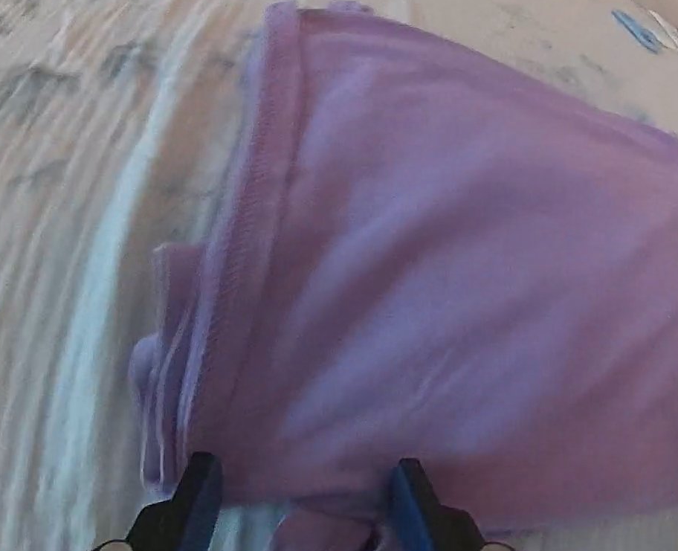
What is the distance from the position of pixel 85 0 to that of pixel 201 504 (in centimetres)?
26.1

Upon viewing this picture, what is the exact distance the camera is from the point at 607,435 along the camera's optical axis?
0.132 metres

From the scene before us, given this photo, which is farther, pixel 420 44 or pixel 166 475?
pixel 420 44

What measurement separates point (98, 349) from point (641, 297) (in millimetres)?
197

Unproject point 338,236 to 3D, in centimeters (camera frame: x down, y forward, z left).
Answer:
(-1.2, 13.9, 0.0)

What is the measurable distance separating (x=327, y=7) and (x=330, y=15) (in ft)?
0.142

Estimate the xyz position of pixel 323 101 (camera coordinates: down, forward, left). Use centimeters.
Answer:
(-6.6, 16.3, 0.5)

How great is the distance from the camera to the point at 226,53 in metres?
0.189

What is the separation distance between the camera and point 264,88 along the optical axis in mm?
160

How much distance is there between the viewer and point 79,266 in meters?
0.133

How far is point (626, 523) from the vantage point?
0.450 ft

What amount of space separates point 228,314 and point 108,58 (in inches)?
5.82

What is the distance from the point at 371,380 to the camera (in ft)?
0.406

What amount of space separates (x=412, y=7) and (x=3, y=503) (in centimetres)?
30.9

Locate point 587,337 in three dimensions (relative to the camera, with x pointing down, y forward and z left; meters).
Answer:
(0.018, 0.141, -0.087)

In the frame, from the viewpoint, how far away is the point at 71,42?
17.8cm

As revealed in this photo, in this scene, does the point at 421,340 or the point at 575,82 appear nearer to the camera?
the point at 421,340

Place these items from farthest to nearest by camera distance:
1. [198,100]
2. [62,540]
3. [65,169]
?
[198,100]
[65,169]
[62,540]

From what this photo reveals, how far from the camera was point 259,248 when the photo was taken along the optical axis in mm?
130

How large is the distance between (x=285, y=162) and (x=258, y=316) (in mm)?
54

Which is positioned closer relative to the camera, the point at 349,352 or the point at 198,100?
the point at 349,352

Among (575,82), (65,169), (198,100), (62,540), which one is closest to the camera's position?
(62,540)

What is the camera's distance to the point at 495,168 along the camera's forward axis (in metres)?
0.161
